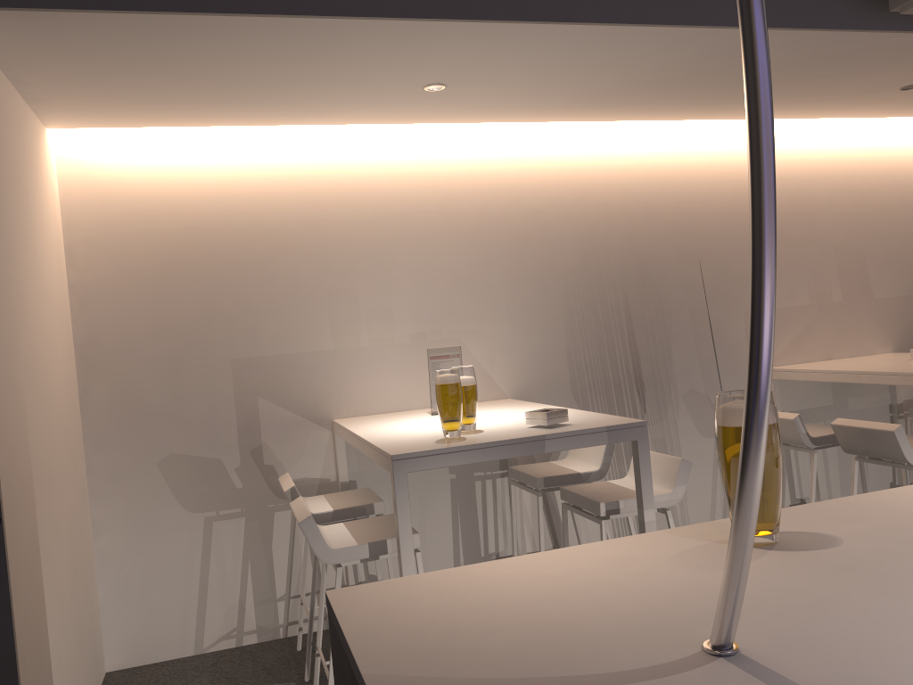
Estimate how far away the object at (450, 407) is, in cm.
303.9
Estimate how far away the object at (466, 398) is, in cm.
319.8
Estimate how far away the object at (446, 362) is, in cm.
397.2
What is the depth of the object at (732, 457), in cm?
131.9
